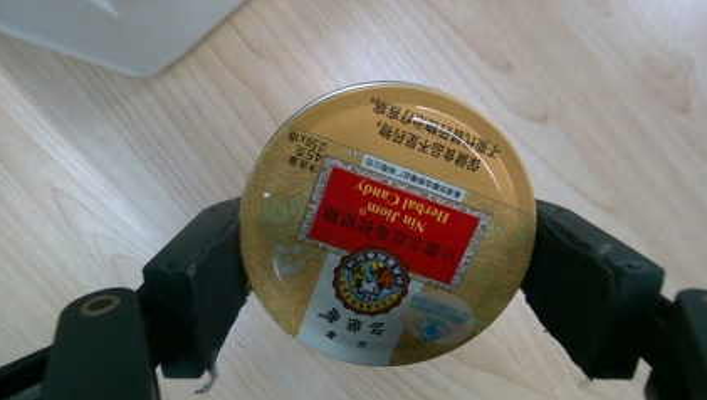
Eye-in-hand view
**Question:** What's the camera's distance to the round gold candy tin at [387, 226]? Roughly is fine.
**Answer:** Around 3 inches.

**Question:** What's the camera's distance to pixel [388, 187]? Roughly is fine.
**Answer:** Around 3 inches.

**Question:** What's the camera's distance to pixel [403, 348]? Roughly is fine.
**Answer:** Around 3 inches.

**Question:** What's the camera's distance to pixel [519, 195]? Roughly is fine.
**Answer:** Around 3 inches.

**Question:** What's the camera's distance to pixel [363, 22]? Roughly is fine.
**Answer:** Around 7 inches.

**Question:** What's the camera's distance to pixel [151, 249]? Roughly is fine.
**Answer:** Around 8 inches.

